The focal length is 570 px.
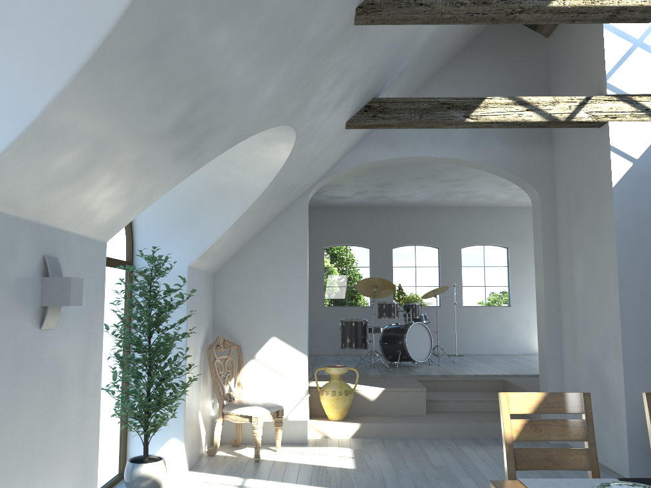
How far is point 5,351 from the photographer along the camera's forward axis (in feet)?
7.27

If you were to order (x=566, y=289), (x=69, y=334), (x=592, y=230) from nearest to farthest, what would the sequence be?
(x=69, y=334) < (x=592, y=230) < (x=566, y=289)

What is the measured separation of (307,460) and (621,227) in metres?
3.55

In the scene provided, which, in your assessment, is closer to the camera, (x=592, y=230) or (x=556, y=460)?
(x=556, y=460)

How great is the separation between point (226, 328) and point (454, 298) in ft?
19.8

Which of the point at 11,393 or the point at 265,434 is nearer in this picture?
the point at 11,393

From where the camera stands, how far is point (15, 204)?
2227mm

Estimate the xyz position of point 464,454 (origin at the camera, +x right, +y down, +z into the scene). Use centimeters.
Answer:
(136, 207, 559)

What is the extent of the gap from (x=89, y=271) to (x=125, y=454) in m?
2.56

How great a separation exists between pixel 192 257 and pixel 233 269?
3.91 ft

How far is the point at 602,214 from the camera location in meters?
5.23

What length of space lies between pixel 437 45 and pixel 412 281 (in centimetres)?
668

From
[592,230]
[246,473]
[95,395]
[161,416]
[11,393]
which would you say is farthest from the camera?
[592,230]

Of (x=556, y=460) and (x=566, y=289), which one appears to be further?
(x=566, y=289)

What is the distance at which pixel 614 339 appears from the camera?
198 inches

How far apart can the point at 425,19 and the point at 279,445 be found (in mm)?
4225

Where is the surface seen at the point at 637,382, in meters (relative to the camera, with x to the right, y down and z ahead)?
(2.66, 1.18, 4.86)

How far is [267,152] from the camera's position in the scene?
4594 mm

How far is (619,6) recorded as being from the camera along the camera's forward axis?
316 centimetres

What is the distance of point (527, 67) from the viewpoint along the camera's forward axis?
21.3 ft

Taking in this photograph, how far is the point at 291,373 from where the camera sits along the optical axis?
6137 millimetres

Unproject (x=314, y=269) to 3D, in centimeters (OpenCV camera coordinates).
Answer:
(-21, 50, 1142)

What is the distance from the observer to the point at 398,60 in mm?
4750
